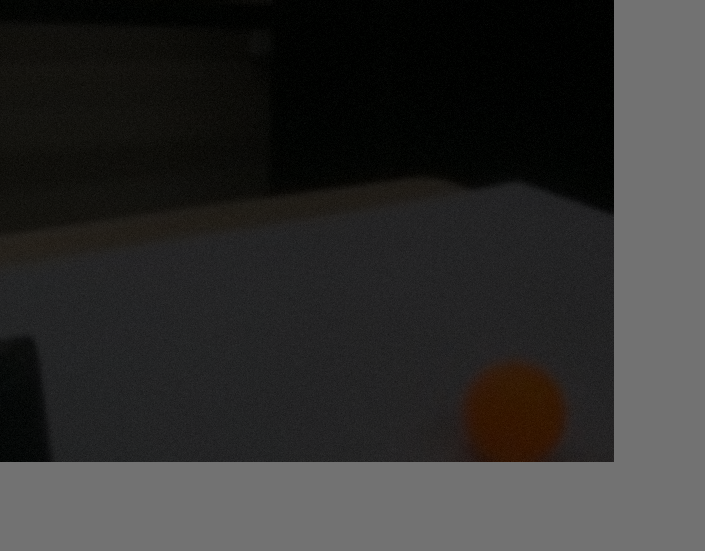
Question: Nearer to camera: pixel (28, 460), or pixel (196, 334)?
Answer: Pixel (28, 460)

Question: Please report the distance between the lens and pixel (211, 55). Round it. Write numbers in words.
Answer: Seventy-three inches

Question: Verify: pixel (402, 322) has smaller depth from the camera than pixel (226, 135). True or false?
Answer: True

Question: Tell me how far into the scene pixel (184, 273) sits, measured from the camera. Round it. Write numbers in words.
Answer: Eighteen inches

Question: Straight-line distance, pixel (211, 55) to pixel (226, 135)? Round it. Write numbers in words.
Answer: Seven inches

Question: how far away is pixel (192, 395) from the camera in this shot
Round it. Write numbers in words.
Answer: Fourteen inches

